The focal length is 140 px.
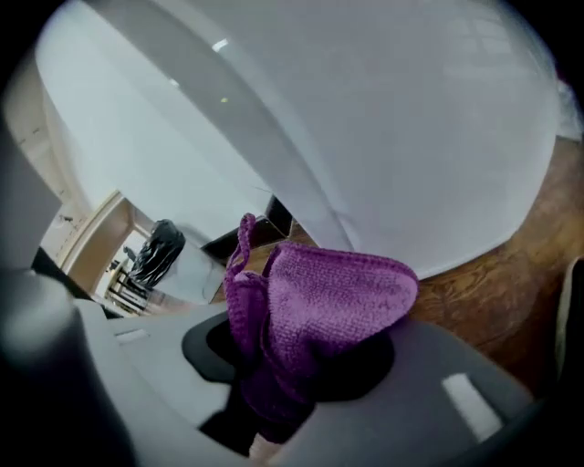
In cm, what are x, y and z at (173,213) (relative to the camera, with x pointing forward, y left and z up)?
(43.5, 44.9, 6.5)

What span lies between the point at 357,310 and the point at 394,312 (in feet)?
0.073

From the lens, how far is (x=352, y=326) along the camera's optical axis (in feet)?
0.199

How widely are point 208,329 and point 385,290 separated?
0.098m

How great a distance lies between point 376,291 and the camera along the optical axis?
0.064 metres

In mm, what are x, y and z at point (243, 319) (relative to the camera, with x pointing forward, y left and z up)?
(73, 29, -55)

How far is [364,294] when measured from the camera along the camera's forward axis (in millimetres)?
65

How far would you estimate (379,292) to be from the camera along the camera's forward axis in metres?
0.063

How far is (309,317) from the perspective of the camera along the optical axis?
0.069m

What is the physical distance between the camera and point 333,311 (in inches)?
2.62

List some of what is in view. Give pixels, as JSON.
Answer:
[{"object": "purple knitted cloth", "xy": [319, 293]}]

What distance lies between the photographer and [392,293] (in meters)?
0.061

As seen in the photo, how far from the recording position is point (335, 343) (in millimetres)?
61
